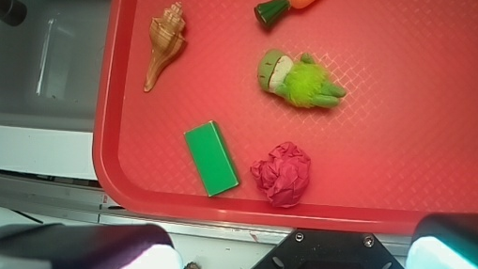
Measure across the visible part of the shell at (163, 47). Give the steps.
Real span ≈ 2.7 cm
Edge pixels: (151, 46), (181, 49)
Span in pixels = sqrt((181 - 151)^2 + (49 - 46)^2) = 30 px
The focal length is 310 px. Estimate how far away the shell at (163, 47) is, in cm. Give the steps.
Depth = focal length * real span / span in pixels = 310 * 2.7 / 30 = 27.9 cm
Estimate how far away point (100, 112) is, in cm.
28.1
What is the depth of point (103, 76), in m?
0.284
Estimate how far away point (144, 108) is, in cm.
29.5
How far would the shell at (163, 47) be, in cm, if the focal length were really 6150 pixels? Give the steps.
Depth = focal length * real span / span in pixels = 6150 * 2.7 / 30 = 553.5 cm
